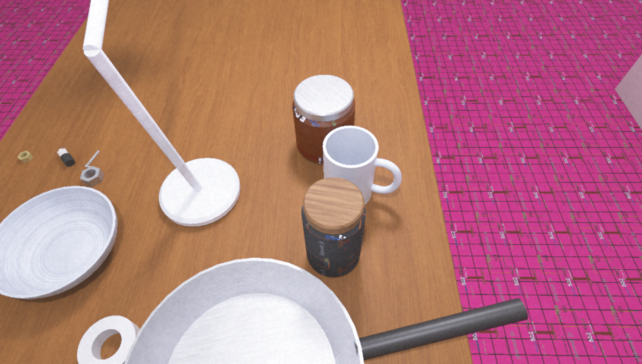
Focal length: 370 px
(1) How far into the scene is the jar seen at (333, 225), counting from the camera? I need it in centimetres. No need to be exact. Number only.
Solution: 37
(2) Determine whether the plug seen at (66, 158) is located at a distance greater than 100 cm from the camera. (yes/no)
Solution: no
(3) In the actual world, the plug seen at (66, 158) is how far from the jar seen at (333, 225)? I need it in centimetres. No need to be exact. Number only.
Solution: 46
